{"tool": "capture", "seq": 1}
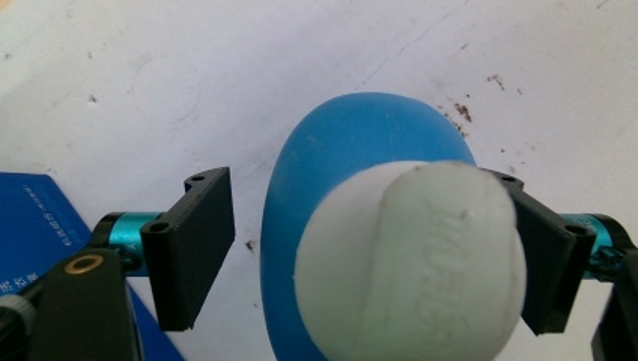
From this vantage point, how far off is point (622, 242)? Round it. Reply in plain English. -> I'd estimate 8 centimetres.
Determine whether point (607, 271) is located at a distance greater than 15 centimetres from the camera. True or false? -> False.
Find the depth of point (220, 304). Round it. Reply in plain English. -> Close to 23 centimetres.
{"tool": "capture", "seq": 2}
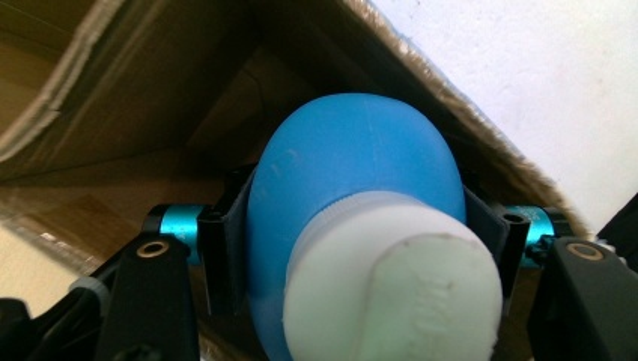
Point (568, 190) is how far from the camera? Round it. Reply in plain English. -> Depth: 26 centimetres.
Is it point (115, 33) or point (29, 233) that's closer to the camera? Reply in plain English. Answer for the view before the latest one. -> Closer: point (29, 233)
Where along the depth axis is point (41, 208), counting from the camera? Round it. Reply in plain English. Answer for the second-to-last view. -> Approximately 20 centimetres.
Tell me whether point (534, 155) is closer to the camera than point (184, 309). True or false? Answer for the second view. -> False.
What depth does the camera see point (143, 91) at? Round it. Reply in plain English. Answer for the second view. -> Close to 12 centimetres.
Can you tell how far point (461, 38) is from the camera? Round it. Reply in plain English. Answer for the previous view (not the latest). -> The camera is 23 centimetres from point (461, 38).
